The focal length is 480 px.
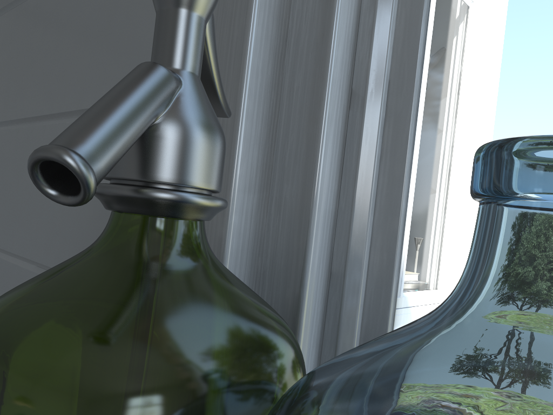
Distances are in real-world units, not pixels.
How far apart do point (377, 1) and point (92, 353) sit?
375 centimetres

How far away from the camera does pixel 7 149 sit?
1.82ft

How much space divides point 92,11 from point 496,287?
7373 millimetres

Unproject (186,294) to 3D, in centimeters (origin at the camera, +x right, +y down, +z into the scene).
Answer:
(-65, 56, 344)

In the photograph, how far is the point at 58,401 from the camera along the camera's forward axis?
3.40m

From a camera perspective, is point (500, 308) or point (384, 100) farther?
point (500, 308)

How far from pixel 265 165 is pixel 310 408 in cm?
620

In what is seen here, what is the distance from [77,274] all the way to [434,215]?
2.64 m

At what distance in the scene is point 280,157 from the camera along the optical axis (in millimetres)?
291

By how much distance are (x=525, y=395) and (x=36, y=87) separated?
24.6 ft

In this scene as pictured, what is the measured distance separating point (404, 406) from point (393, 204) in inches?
283

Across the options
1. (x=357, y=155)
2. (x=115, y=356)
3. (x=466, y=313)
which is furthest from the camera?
(x=466, y=313)

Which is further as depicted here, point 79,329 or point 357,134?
point 79,329

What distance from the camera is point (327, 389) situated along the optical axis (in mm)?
5315

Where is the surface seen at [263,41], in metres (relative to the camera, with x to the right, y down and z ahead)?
(-0.01, -0.10, 0.28)

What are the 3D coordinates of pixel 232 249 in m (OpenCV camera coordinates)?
(-0.03, 0.02, 0.28)

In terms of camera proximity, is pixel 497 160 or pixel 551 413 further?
pixel 551 413

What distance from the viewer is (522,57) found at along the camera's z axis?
247mm

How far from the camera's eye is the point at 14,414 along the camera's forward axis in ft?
9.74

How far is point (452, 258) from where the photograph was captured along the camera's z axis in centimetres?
26

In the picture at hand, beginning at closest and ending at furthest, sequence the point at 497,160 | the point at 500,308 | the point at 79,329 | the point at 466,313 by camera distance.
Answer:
the point at 497,160 < the point at 79,329 < the point at 466,313 < the point at 500,308

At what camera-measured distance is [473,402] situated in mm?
6697

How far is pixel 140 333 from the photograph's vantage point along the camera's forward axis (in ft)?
18.6
